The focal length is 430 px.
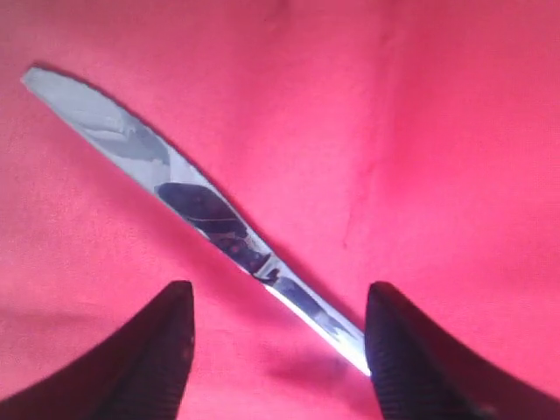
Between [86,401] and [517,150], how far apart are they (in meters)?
0.148

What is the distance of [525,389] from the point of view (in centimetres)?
6.9

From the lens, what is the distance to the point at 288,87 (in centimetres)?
14.6

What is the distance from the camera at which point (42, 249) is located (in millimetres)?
145

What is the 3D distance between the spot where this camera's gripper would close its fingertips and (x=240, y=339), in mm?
37

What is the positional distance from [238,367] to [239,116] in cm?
8.7

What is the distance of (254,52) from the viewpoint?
0.477ft

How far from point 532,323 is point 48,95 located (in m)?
0.183

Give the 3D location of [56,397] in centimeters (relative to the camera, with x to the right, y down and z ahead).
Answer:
(-3.3, 3.0, 6.5)

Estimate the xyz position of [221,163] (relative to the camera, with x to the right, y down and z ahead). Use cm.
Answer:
(-1.9, -1.0, 14.7)

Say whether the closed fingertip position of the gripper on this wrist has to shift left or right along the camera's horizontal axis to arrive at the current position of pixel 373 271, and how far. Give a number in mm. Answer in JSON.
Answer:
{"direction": "right", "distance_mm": 31}

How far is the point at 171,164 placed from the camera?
146 millimetres

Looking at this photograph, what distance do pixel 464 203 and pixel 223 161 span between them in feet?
0.278

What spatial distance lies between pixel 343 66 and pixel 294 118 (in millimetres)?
24

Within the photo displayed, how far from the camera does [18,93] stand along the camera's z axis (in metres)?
0.142

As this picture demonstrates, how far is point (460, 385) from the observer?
0.070 m

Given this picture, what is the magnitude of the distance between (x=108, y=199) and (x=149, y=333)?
71 millimetres

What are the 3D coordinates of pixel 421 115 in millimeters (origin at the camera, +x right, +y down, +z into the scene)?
(49, -27, 149)

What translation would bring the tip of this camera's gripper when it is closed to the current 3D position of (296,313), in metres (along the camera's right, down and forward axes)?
(0.005, 0.008, 0.031)

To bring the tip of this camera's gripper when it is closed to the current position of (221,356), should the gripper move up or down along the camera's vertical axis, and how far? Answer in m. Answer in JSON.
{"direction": "down", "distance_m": 0.023}

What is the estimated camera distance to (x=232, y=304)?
0.490 ft

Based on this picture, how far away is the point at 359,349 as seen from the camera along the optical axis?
153mm
